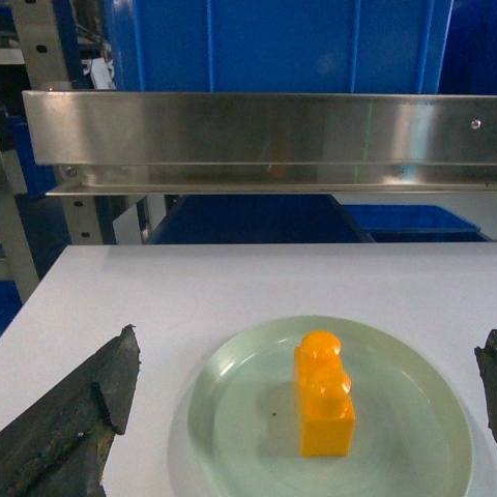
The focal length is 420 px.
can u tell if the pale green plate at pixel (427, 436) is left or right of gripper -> Right.
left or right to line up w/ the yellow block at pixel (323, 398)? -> Right.
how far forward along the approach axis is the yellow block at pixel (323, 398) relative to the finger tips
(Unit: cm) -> 9.5 cm.
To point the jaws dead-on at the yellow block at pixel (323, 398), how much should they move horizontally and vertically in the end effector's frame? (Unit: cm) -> 2.2 cm to the right; 12.5 cm down.
